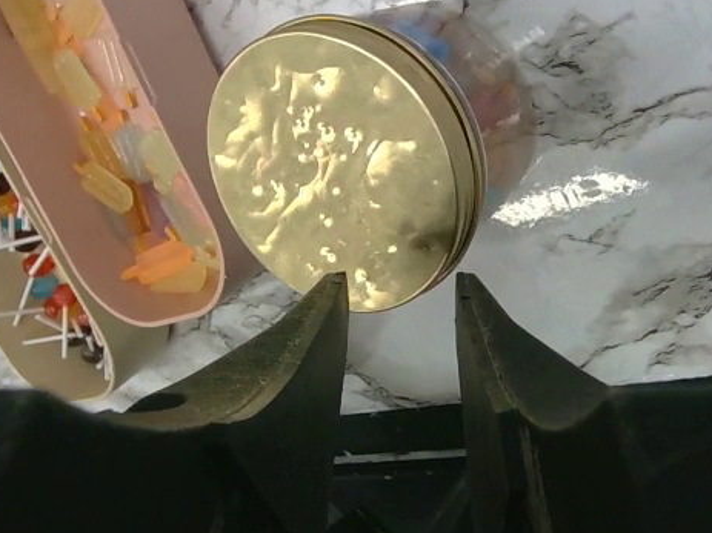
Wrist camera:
Compute the lateral displacement of the gold lid from the center of the fingertips. In millimetres, please.
Answer:
Approximately 15 mm left.
How much farther forward along the approach axis is the gold lid than the fingertips in millimetres?
Answer:
32 mm from the fingertips.
